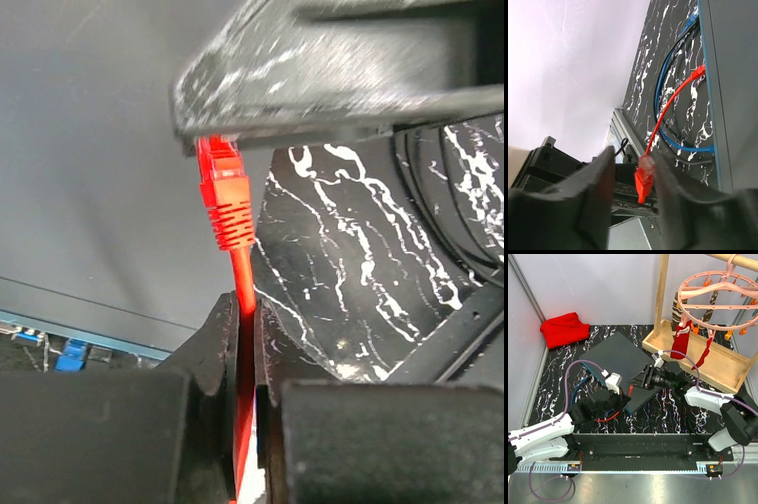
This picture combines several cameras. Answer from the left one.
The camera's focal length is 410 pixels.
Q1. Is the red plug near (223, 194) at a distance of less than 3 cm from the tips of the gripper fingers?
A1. No.

